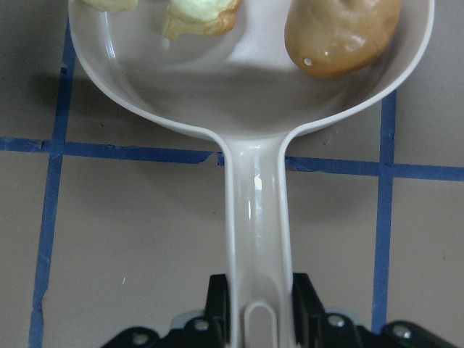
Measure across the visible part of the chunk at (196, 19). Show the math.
Actual span: about 4.8 cm
Edges: (164, 19), (235, 19)
Apparent span = 235 - 164 = 71 px
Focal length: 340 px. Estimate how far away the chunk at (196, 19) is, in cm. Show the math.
Depth = focal length * actual span / apparent span = 340 * 4.8 / 71 = 23.0 cm
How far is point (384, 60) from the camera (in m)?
0.212
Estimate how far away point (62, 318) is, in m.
0.236
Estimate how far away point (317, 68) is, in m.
0.207
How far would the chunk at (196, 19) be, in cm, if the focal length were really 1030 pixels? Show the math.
Depth = focal length * actual span / apparent span = 1030 * 4.8 / 71 = 69.6 cm
